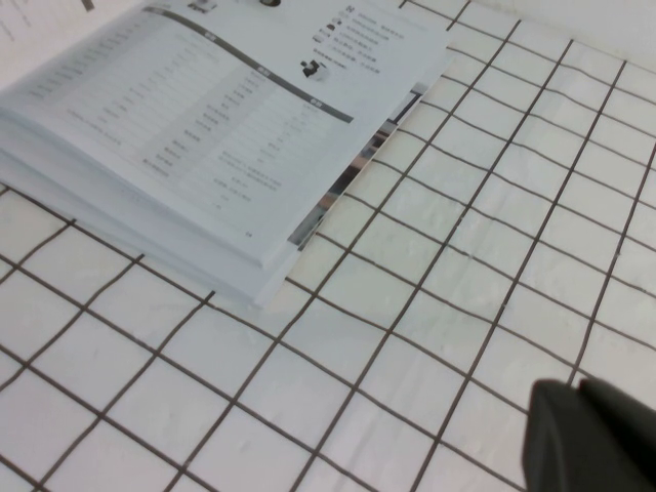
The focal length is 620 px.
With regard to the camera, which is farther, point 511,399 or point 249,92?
point 249,92

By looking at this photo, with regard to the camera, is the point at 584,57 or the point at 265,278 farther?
the point at 584,57

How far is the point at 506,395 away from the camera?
1.103 ft

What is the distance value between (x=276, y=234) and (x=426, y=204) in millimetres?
107

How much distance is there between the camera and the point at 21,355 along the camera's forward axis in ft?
1.054

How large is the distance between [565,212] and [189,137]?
0.843ft

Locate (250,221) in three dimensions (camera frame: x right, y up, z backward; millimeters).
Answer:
(-46, 23, -379)

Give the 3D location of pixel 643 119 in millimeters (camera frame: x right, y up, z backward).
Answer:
(250, 111, -495)

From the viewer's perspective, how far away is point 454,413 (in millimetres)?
327

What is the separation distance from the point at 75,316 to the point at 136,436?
7.8cm

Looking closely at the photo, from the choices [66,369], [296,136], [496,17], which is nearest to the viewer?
[66,369]

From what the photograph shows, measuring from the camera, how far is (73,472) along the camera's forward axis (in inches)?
11.45

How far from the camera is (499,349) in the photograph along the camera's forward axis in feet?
1.158

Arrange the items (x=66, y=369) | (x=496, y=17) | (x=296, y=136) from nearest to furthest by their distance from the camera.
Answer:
(x=66, y=369), (x=296, y=136), (x=496, y=17)

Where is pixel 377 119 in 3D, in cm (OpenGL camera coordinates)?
(3.7, 10.1, -45.1)

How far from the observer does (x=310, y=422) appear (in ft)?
1.036

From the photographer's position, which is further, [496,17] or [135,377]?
[496,17]

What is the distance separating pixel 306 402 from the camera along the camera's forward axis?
1.057 ft

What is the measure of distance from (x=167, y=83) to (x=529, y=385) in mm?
305

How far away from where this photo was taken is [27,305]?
33.8cm

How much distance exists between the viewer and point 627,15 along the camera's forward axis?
1.688ft

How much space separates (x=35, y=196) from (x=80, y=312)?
3.55 inches

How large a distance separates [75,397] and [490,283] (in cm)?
24.2
